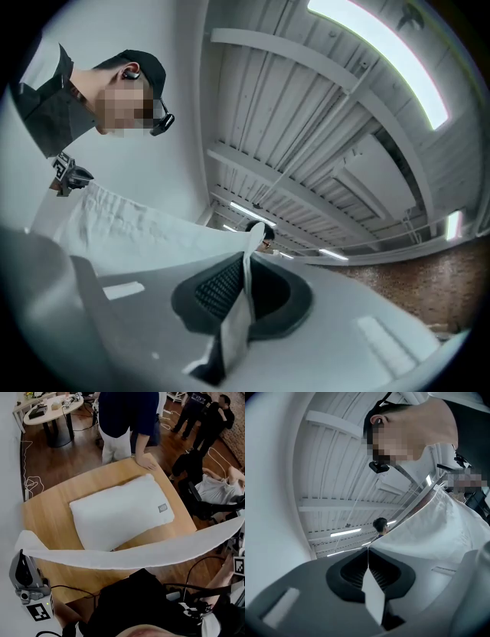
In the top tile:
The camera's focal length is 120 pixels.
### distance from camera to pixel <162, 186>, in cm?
163.5 cm

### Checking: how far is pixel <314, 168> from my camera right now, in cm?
182.0 cm

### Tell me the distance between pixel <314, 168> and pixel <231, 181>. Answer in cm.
226.6 cm

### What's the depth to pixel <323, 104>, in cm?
102.8 cm

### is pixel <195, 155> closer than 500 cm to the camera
yes

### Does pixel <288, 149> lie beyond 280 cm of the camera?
no

